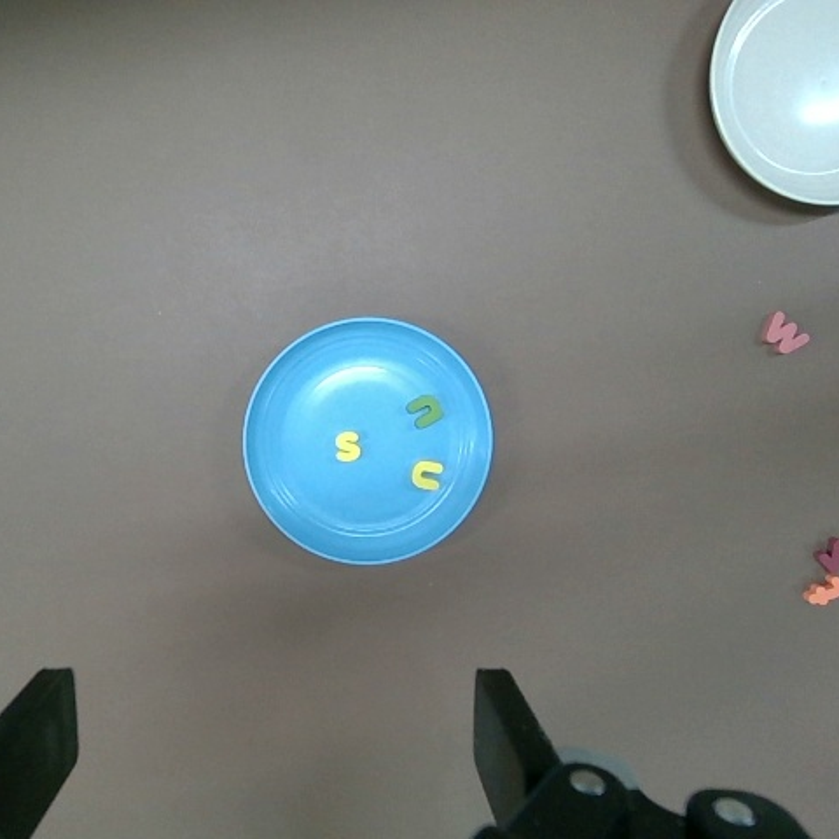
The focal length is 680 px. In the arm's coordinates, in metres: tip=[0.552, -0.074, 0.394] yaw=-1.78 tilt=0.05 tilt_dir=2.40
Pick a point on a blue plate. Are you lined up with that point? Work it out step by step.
Blue plate: pixel (315, 507)
Spot straight below the gripper: (320, 440)
Offset right in the image ~ -0.005 m
Offset up in the image ~ -0.054 m
Image right, in the arm's axes = (cos(yaw), sin(yaw)) = (cos(-1.78), sin(-1.78)) = (-0.208, -0.978)
Image up, in the arm's axes = (-sin(yaw), cos(yaw)) = (0.978, -0.208)
Move = offset right * image right + offset up * image up = -0.005 * (-0.208, -0.978) + (-0.054) * (0.978, -0.208) = (-0.052, 0.016) m
Goal = tip + move = (0.552, -0.074) + (-0.052, 0.016) = (0.500, -0.058) m
Distance to move = sqrt((-0.052)**2 + 0.016**2) = 0.054 m
Lined up (within 0.02 m)? 0.054 >= 0.02, so no
